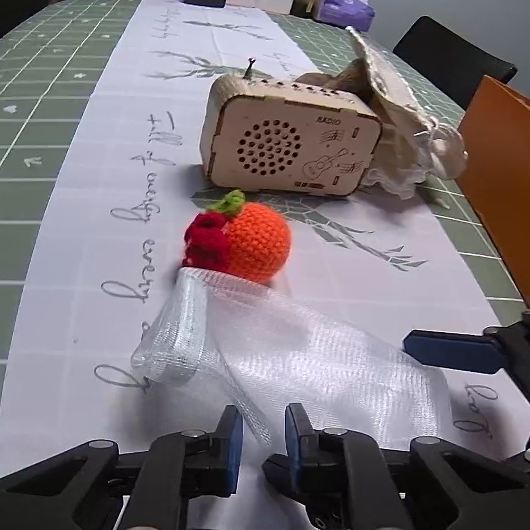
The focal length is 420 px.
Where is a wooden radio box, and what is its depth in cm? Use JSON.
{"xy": [280, 136], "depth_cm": 25.0}
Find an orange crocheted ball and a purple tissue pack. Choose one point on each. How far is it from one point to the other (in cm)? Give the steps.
Orange crocheted ball: pixel (258, 233), depth ≈ 19.7 cm
Purple tissue pack: pixel (339, 11), depth ≈ 87.0 cm
Offset across the image ≈ 76.3 cm
Depth offset = 87.0 − 19.7 = 67.3 cm
Straight-line distance = √(offset across the image² + depth offset²) = √(76.3² + 67.3²) = 101.7 cm
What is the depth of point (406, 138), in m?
0.277
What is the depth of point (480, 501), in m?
0.064
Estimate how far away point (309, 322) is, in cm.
18.9
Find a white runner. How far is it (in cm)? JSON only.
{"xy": [110, 246], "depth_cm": 21.9}
